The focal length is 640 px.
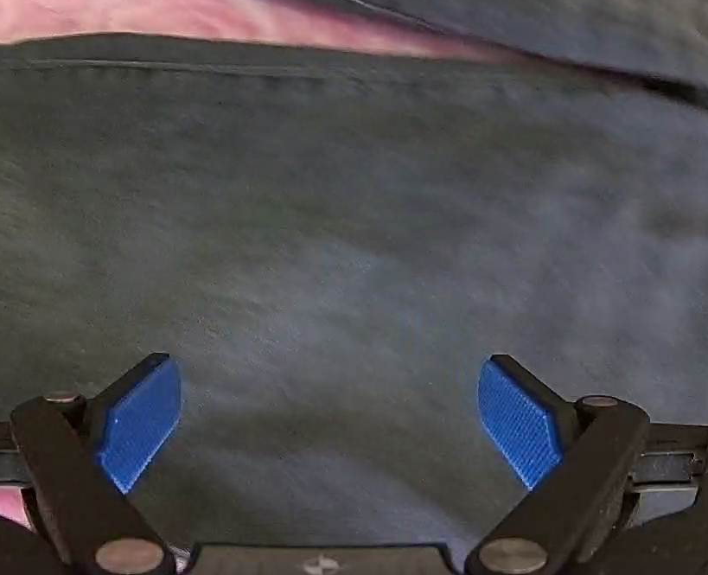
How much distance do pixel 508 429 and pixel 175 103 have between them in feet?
0.748

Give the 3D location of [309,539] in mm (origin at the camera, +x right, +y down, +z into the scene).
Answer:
(-16, 96, 232)

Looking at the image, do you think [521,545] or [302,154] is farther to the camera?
[302,154]

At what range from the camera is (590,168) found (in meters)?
0.273

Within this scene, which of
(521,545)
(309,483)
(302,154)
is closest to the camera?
(521,545)

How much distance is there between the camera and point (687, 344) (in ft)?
0.837

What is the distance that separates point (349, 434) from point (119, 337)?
0.101 m

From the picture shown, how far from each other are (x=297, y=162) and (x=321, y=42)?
0.246 ft

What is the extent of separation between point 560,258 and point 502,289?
0.097ft

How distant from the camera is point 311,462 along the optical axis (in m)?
0.242

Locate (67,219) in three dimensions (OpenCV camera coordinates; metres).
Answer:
(-0.127, -0.029, 0.266)

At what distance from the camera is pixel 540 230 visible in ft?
0.880

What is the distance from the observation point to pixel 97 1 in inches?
12.14

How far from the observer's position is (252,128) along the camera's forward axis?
27.9cm

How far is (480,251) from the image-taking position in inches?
10.50

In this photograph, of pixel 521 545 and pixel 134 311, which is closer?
pixel 521 545

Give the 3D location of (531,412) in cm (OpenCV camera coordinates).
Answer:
(3.1, 2.2, 10.8)

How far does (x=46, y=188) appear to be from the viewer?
269 millimetres

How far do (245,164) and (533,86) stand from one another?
13.8cm

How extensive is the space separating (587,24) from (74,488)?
0.317 meters

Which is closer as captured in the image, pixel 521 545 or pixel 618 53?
pixel 521 545

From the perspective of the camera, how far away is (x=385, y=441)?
0.245 metres

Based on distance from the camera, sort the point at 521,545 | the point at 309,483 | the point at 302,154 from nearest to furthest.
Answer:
the point at 521,545 < the point at 309,483 < the point at 302,154
